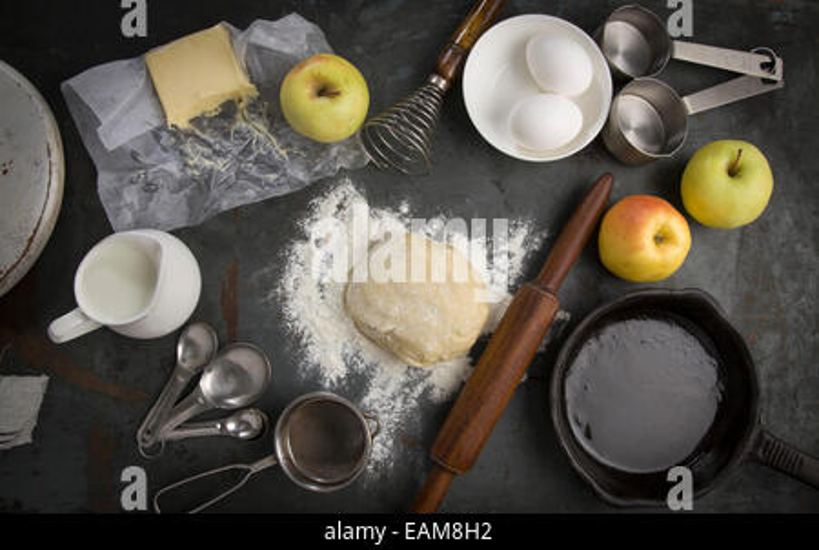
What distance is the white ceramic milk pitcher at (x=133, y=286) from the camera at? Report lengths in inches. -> 27.3
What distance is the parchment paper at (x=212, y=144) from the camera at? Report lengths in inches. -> 30.1
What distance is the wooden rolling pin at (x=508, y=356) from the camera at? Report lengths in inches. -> 27.8
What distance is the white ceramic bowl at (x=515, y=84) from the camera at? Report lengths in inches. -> 30.1
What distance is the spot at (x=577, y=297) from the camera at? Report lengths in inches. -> 30.0
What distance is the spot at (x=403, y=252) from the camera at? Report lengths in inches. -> 29.2
